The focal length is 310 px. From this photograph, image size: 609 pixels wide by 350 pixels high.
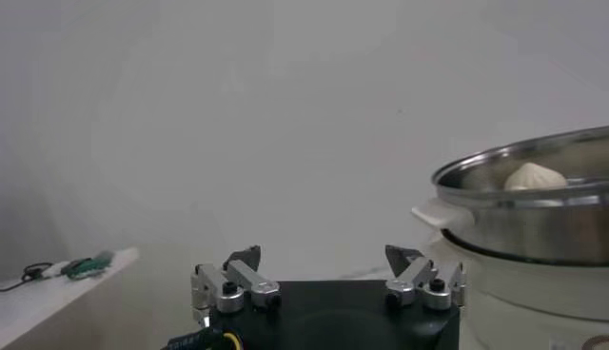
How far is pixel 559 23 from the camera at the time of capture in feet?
2.06

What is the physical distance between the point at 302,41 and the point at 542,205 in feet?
1.69

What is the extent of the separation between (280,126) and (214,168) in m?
0.17

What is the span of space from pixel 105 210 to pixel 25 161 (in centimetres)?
19.2

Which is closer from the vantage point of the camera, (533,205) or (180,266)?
(533,205)

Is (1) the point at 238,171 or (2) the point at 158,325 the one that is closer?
(1) the point at 238,171

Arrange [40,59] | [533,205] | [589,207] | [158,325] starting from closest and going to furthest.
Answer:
[589,207], [533,205], [40,59], [158,325]

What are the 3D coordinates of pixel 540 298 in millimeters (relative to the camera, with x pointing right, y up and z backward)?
(230, -119, -305)

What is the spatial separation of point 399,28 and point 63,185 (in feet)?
2.56

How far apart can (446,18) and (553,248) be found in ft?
1.72

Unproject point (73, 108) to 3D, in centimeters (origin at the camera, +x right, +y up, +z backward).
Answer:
(-48.5, 14.3, -64.1)

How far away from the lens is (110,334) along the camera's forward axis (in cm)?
72.0

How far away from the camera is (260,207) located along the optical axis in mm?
678

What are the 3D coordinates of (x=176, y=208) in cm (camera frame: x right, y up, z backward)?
(-28.4, -6.7, -67.6)

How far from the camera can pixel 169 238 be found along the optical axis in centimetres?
68.6

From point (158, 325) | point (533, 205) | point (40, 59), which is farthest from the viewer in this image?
point (158, 325)

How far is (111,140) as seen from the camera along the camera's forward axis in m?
0.65

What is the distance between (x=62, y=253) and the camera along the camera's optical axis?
0.69m

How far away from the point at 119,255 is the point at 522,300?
2.002ft

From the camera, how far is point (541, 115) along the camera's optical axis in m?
0.65

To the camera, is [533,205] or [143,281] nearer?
[533,205]

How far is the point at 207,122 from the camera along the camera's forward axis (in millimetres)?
649

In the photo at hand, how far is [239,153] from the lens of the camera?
0.66 m
